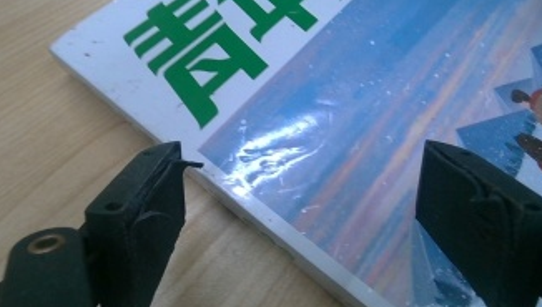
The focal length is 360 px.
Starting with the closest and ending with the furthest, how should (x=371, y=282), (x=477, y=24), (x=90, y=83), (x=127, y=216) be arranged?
(x=127, y=216), (x=371, y=282), (x=90, y=83), (x=477, y=24)

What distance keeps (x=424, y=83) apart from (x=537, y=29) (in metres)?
0.070

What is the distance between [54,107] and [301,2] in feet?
0.367

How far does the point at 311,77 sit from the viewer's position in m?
0.140

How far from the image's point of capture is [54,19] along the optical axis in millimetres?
160

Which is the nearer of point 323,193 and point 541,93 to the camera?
point 323,193

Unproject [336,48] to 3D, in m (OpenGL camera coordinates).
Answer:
(0.027, 0.043, -0.147)

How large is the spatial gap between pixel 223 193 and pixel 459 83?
0.104 m

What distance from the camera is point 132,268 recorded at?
6.7 cm

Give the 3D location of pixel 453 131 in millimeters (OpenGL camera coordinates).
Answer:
(68, 8, -135)

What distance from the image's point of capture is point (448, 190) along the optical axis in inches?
3.26

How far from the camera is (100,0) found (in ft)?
0.550

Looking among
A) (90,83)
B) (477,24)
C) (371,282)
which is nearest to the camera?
(371,282)

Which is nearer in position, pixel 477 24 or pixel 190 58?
pixel 190 58

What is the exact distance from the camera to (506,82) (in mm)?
149

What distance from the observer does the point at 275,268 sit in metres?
0.124

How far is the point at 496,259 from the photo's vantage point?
6.9 centimetres

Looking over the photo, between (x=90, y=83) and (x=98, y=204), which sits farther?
(x=90, y=83)

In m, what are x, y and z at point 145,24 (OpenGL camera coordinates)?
(-0.050, 0.052, -0.141)

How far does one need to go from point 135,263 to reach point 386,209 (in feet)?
0.267

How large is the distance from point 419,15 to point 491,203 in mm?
118

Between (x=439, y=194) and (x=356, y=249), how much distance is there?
0.036 meters

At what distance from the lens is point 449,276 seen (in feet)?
0.367
